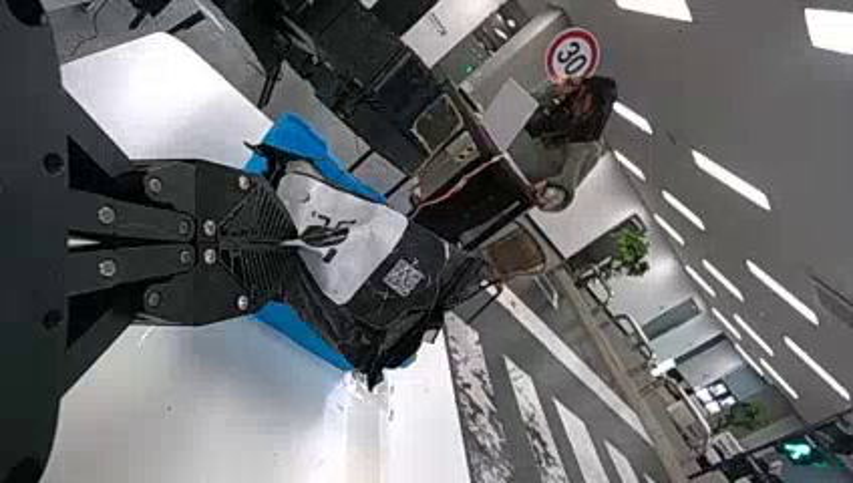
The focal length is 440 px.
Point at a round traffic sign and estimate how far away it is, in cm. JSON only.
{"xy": [574, 55], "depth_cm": 347.2}
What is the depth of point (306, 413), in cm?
39.9
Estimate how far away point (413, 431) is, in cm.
50.1
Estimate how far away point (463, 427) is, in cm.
213.3
